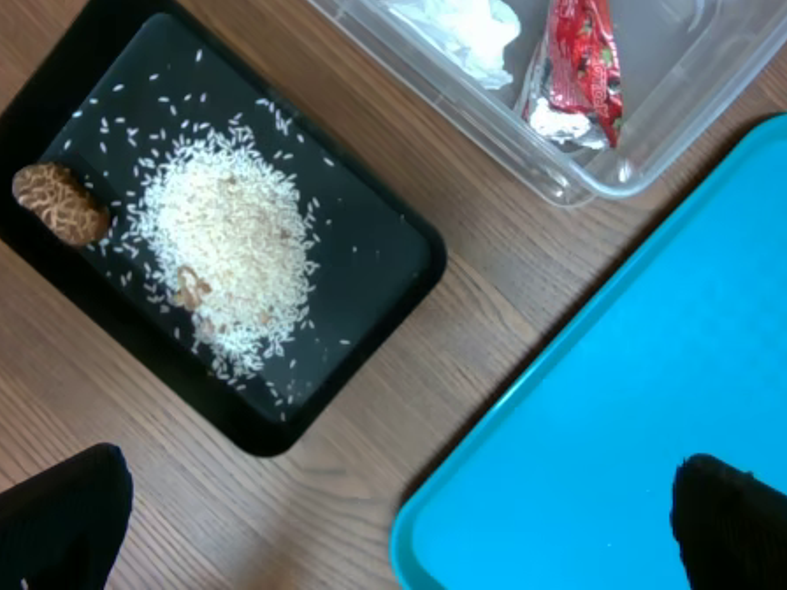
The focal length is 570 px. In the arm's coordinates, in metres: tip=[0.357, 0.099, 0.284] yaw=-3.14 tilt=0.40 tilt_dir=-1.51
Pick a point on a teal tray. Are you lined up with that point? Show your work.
Teal tray: at (759, 350)
Going straight down, the gripper lands at: (414, 301)
Gap right in the image ~ 0.231 m
Gap up in the image ~ -0.029 m
Image right, in the arm's axes = (cos(yaw), sin(yaw)) = (cos(-3.14), sin(-3.14)) = (-1.000, -0.002)
Image up, in the arm's axes = (-sin(yaw), cos(yaw)) = (0.002, -1.000)
Move = gap right * image right + gap up * image up = 0.231 * (-1.000, -0.002) + (-0.029) * (0.002, -1.000) = (-0.231, 0.029) m
Goal = tip + move = (0.357, 0.099) + (-0.231, 0.029) = (0.126, 0.128) m
Length of the move = sqrt((-0.231)**2 + 0.029**2) = 0.233 m
Lined up (within 0.02 m)? 0.233 >= 0.02, so no
